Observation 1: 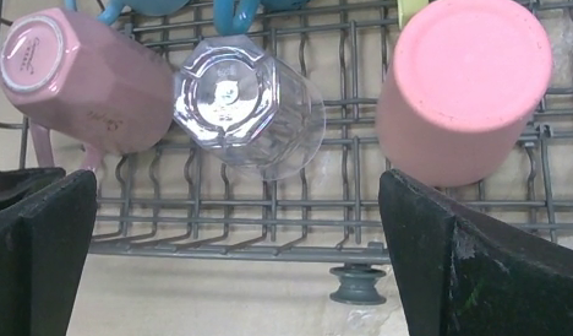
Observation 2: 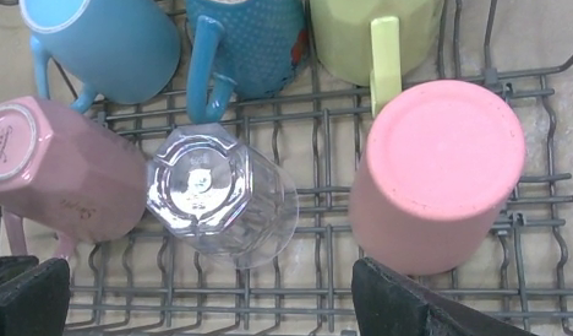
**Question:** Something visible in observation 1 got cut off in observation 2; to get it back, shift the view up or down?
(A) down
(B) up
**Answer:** (A)

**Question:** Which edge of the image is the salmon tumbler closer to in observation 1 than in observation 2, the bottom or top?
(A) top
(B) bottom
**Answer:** (A)

